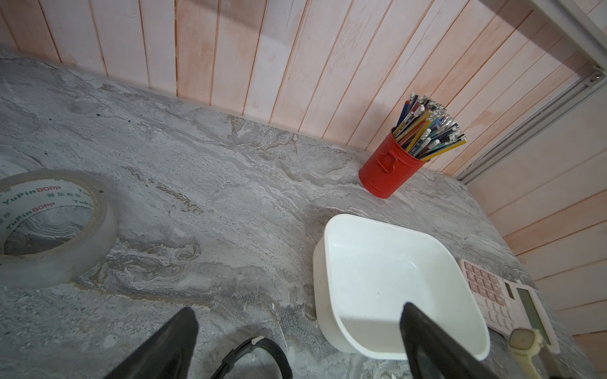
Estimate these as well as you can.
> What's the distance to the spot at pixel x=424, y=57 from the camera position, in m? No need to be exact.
Around 0.44 m.
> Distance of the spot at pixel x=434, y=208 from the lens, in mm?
534 mm or so.
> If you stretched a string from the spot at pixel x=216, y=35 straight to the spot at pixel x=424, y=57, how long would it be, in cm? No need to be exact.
approx 42 cm
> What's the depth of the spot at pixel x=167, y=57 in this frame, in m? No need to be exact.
The camera is 0.39 m from the spot at pixel x=167, y=57.
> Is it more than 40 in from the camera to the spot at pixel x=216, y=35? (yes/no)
No
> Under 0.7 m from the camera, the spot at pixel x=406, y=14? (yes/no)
Yes
